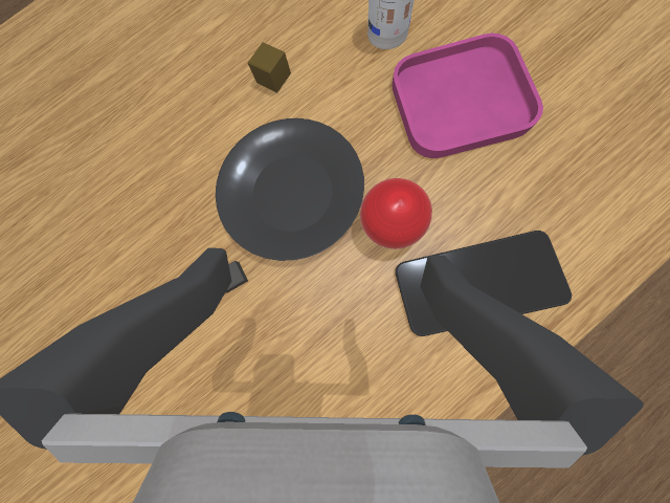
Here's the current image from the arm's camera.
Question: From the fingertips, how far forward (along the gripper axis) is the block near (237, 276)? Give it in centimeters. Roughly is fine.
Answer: 13 cm

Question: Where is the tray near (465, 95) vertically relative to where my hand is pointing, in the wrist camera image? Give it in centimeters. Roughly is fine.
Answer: up 7 cm

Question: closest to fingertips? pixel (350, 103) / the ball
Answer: the ball

